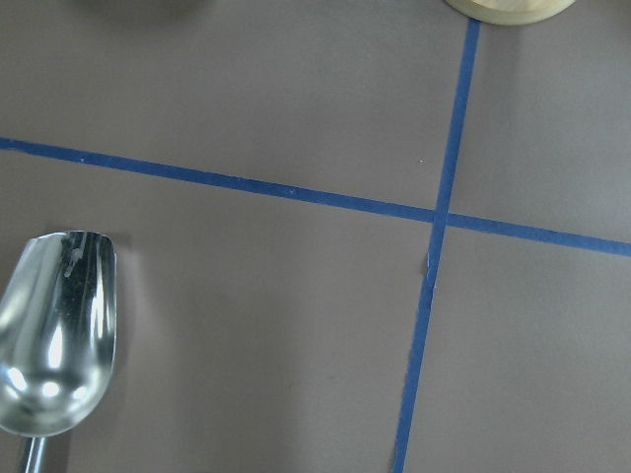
Guess how far pixel [443, 156] is from the lens. Roughly is fine.
Answer: The camera is 0.36 meters from pixel [443, 156].
Guess how far pixel [56, 20] is from the lens. Roughly is fine.
Answer: The camera is 0.37 meters from pixel [56, 20].
Guess how far pixel [353, 82] is from the lens. Roughly is fine.
Answer: The camera is 0.36 meters from pixel [353, 82].
Guess how far pixel [72, 229] is from the lens. Roughly is fine.
Answer: The camera is 0.37 meters from pixel [72, 229].
Guess how far pixel [431, 67] is from the lens. Roughly is fine.
Answer: The camera is 0.36 meters from pixel [431, 67].
Guess how far pixel [605, 213] is from the lens. Roughly is fine.
Answer: The camera is 0.36 meters from pixel [605, 213].
Report the depth value at pixel [326, 361]. Roughly is fine.
Answer: Roughly 0.36 meters from the viewpoint.
